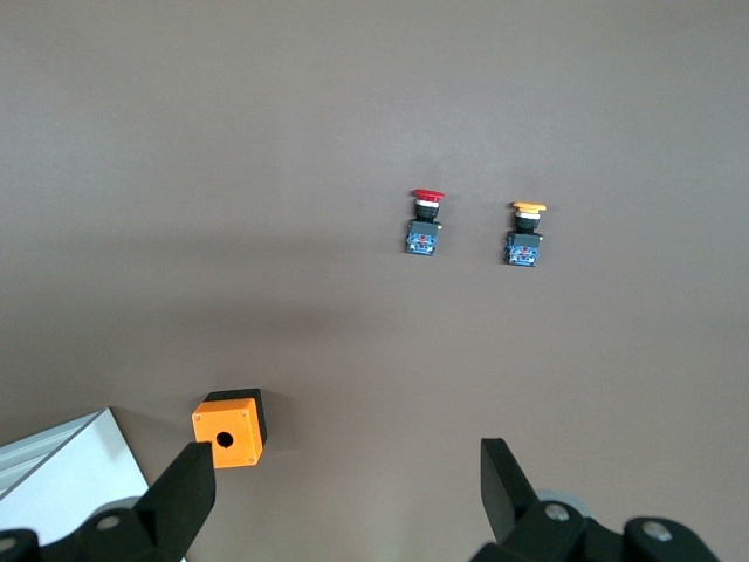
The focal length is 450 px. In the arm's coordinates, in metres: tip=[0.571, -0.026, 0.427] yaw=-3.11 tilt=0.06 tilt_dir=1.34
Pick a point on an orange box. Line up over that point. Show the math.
Orange box: at (229, 420)
Spot straight below the gripper: (370, 270)
Offset right in the image ≈ -0.176 m
Offset up in the image ≈ -0.178 m
Image right, in the arm's axes = (cos(yaw), sin(yaw)) = (cos(-3.11), sin(-3.11)) = (-1.000, -0.032)
Image up, in the arm's axes = (-sin(yaw), cos(yaw)) = (0.032, -1.000)
Move = offset right × image right + offset up × image up = -0.176 × (-1.000, -0.032) + (-0.178) × (0.032, -1.000) = (0.170, 0.184) m
New position = tip + move = (0.571, -0.026) + (0.170, 0.184) = (0.741, 0.158) m
Distance to move = √(0.170² + 0.184²) = 0.251 m
Lined up already (within 0.02 m)? 0.251 ≥ 0.02, so no
